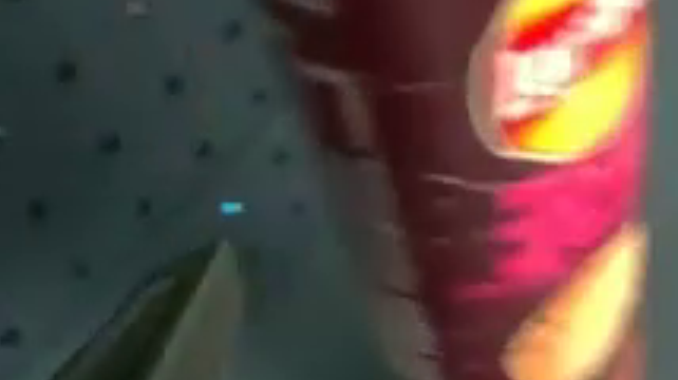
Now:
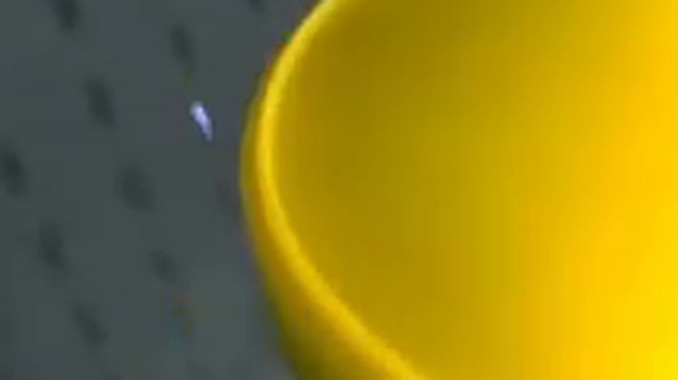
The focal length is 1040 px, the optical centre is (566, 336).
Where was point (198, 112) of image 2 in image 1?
out of view
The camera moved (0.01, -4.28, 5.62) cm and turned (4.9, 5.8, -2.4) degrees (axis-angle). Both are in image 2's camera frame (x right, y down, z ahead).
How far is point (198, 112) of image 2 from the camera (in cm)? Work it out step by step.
Same point in image 1: out of view, so can't triangulate
Estimated depth: about 27.0 cm
